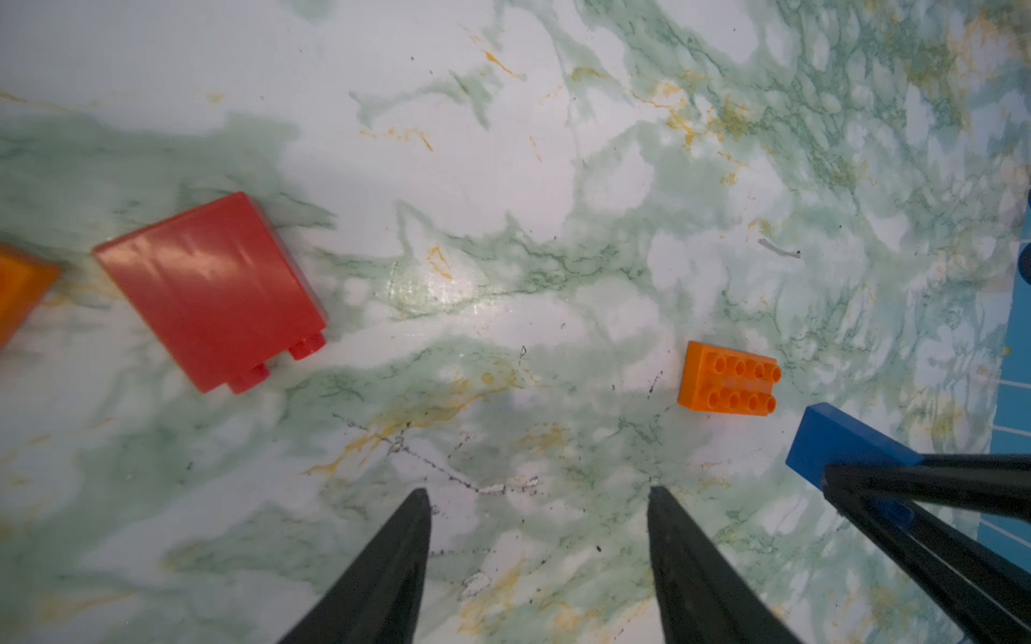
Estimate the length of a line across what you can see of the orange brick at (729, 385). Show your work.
Real size ≈ 3.1 cm
Endpoints: (725, 413), (736, 351)
Size in pixels = sqrt((736 - 725)^2 + (413 - 351)^2) = 63 px
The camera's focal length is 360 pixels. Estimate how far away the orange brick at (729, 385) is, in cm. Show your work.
Depth = focal length * real size / size in pixels = 360 * 3.1 / 63 = 17.7 cm
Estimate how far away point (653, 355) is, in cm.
17.9
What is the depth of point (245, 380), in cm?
9.8
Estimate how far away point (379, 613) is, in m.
0.067
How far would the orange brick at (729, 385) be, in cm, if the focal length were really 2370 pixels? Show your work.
Depth = focal length * real size / size in pixels = 2370 * 3.1 / 63 = 116.6 cm
